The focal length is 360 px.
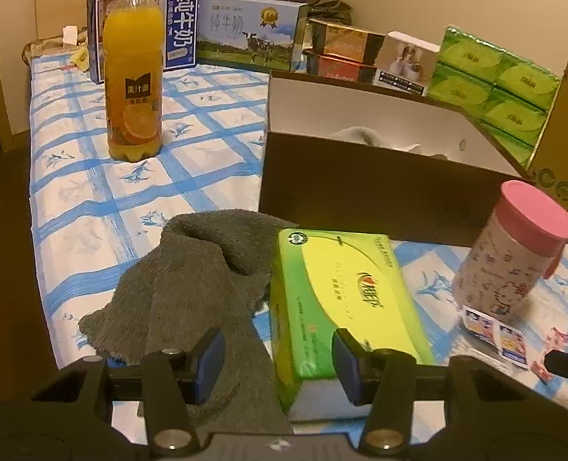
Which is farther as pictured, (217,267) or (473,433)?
(217,267)

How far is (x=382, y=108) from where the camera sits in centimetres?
56.4

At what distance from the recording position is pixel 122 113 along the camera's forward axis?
0.450 m

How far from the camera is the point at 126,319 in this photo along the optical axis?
0.850ft

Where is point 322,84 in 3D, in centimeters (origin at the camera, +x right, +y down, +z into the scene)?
(6.1, -23.2, 54.1)

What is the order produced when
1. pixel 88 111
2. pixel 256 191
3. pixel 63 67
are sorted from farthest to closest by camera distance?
pixel 63 67, pixel 88 111, pixel 256 191

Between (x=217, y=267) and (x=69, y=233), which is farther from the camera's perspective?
(x=69, y=233)

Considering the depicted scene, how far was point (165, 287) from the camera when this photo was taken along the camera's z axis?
0.269 meters

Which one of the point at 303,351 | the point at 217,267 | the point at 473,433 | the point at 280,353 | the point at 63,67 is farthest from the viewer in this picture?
the point at 63,67

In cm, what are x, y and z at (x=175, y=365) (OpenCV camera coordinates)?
(-3.2, 3.9, 9.7)

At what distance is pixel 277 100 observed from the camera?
0.557 meters

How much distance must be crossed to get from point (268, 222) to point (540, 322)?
0.352 metres

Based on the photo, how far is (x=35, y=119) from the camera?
0.602 m

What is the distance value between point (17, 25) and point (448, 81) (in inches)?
64.72

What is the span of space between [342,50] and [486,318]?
0.731 metres

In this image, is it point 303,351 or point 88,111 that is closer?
point 303,351

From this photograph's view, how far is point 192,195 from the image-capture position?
0.444 m

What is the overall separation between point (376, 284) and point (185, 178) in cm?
31.6

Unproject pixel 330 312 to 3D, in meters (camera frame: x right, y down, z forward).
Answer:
(0.030, 0.053, 0.230)

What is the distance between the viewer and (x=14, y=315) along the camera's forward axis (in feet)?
2.619

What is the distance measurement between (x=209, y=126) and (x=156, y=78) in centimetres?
16.4

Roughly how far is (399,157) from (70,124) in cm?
57.5

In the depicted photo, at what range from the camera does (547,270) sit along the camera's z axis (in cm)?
32.0
